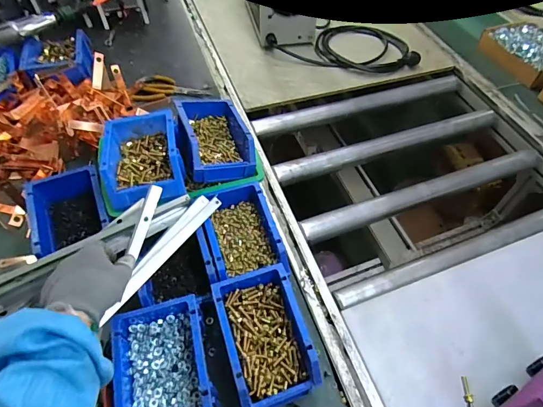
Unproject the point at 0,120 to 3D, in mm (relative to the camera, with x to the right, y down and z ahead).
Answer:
(-499, -155, 717)

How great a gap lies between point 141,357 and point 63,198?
317 mm

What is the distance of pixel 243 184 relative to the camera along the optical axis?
586mm

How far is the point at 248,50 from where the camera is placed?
988 mm

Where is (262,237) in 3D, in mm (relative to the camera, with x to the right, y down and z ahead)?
(-12, 54, 565)

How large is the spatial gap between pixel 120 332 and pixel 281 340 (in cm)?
19.6

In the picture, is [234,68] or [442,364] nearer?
[442,364]

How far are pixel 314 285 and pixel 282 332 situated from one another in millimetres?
122

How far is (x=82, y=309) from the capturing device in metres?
0.369

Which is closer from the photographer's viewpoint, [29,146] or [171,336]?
[171,336]

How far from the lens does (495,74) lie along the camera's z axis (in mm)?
966

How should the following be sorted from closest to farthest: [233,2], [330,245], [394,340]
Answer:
1. [394,340]
2. [233,2]
3. [330,245]

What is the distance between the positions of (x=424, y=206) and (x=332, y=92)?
851 mm

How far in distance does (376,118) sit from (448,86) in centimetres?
95.6

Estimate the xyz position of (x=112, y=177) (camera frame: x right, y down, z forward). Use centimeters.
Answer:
(-23.1, -3.8, 55.2)

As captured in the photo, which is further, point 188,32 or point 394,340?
point 188,32

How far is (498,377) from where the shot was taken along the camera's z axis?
1.573ft

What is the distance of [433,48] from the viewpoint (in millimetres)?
1003

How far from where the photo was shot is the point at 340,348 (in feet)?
1.699

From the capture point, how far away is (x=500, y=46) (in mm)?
947

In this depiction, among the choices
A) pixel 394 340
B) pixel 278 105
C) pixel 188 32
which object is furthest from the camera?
pixel 188 32

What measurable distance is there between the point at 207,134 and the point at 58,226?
277 millimetres

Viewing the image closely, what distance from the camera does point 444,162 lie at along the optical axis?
1.485 meters
